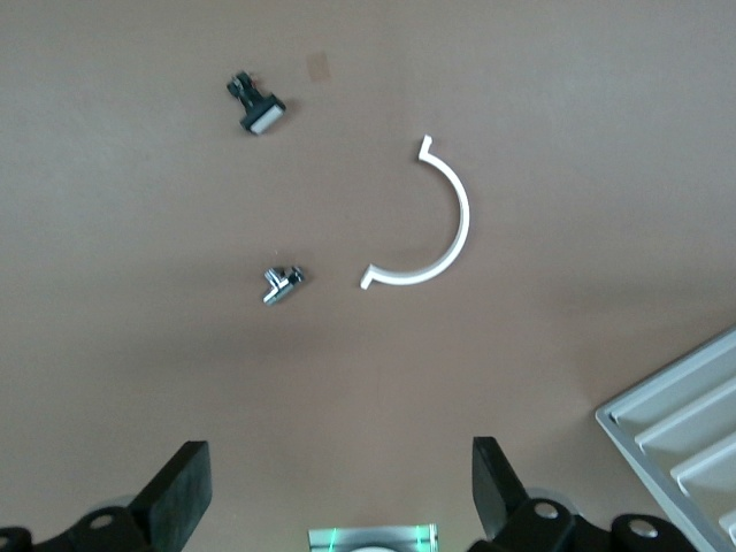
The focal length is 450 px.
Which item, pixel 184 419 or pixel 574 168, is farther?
pixel 184 419

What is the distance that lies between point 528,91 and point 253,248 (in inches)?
14.82

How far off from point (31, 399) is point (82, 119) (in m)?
0.40

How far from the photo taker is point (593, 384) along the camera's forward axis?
0.59 m

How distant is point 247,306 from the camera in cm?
58.2

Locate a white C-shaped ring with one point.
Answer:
[464, 219]

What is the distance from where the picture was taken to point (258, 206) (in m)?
0.55

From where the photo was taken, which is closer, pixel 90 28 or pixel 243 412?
pixel 90 28

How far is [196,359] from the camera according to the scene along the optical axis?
0.60 meters

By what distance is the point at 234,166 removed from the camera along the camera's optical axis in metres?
0.54

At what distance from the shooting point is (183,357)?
603 millimetres

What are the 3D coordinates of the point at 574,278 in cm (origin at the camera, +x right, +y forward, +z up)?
(25.6, 55.9, 0.3)

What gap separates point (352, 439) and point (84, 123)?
1.740 feet

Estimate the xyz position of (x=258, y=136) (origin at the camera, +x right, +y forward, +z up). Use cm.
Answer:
(-13.5, 52.7, 17.2)

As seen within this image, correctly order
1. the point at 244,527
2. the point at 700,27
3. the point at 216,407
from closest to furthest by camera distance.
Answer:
the point at 700,27
the point at 216,407
the point at 244,527

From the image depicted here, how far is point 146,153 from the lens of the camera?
0.54 metres

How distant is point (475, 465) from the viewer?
14.2cm

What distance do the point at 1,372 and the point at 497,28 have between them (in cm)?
78.3
